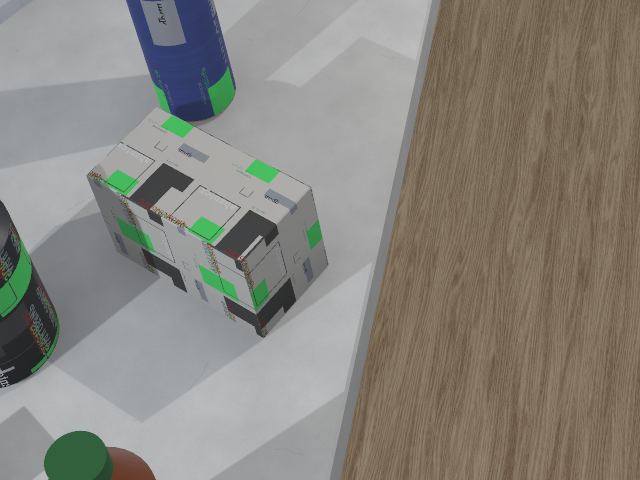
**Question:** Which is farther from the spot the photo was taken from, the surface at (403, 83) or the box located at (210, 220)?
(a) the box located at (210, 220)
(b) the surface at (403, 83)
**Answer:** b

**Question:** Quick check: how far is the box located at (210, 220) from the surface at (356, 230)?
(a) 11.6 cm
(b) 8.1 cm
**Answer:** a

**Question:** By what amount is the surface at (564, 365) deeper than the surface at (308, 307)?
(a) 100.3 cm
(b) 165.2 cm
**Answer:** a

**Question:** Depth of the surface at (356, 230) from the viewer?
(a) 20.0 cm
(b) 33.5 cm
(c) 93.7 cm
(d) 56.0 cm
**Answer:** c

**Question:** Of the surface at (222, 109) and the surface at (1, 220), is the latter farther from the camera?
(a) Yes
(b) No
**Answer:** b

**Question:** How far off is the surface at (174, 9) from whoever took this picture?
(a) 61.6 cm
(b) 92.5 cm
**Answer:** b

